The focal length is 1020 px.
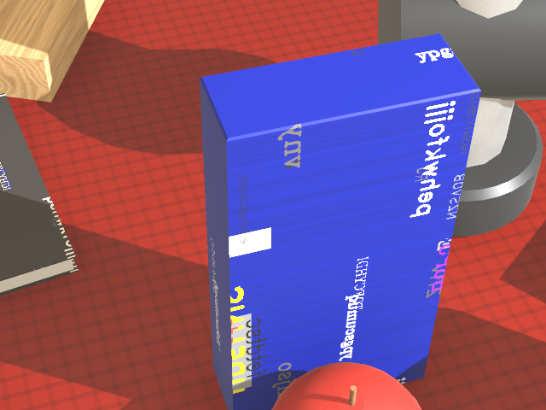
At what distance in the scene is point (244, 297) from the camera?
1.336 feet

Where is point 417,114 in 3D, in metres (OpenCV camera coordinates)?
(0.052, -0.032, 0.365)

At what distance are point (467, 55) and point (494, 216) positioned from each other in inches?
4.08

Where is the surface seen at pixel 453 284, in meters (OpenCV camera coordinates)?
(0.094, 0.042, 0.535)

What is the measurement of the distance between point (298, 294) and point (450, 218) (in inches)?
2.71

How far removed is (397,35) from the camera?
0.486m

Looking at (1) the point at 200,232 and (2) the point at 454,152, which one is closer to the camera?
(2) the point at 454,152

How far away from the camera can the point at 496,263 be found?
0.545 meters

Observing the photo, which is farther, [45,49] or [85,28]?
[85,28]

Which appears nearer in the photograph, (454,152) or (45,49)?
(454,152)

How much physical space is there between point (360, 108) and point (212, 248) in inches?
3.88

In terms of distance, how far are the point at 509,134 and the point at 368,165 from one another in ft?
0.702

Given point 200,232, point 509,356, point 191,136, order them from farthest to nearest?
point 191,136 → point 200,232 → point 509,356

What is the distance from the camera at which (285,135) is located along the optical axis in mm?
352

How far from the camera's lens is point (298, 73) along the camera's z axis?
37.1cm

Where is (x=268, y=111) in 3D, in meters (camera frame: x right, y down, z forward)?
(-0.002, -0.032, 0.356)

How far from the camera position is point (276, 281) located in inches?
16.00

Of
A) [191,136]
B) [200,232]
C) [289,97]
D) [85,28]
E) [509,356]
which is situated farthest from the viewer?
[85,28]

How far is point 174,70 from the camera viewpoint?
25.91 inches

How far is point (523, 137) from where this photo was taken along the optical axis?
1.850ft

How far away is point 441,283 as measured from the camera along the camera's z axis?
0.442 metres

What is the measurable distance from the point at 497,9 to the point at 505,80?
37 mm

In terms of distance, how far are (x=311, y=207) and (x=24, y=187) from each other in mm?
237
